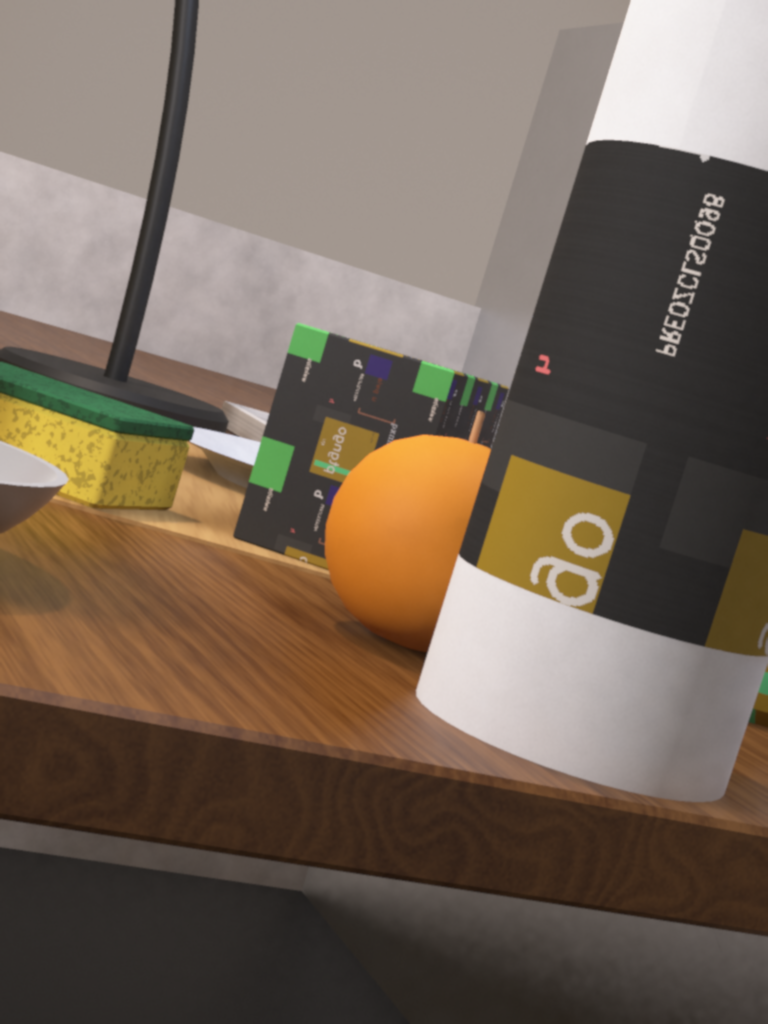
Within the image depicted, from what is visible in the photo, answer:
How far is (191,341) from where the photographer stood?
1.984 m

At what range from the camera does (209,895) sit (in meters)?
2.076

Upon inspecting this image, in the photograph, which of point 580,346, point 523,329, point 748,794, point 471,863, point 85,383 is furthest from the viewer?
point 523,329

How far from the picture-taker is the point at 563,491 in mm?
417

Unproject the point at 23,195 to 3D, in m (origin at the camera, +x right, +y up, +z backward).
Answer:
(-0.405, 0.355, -1.875)

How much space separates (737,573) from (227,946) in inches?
63.52

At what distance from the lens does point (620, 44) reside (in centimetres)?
43.7

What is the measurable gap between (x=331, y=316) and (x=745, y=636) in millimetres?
1652

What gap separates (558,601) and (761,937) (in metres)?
1.067

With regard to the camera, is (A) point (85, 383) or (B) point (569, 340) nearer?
(B) point (569, 340)

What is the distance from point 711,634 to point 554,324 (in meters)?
0.088

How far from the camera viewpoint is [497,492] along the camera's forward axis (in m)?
0.436

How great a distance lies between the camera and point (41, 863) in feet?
6.598

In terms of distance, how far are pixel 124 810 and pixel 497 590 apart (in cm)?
11.9

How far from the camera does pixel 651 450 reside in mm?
409

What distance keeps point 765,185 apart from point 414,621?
0.170m

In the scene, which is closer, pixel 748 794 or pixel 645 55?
pixel 645 55

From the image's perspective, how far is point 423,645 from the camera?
20.08 inches

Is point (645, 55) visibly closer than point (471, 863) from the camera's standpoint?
No

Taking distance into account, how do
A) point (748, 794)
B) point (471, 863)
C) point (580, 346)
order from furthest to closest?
point (748, 794), point (580, 346), point (471, 863)

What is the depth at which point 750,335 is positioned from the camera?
1.328 feet

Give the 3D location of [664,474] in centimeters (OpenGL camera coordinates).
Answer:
(6.9, 0.9, -40.8)

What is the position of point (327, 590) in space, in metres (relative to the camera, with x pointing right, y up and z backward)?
(-0.020, -0.028, -0.591)
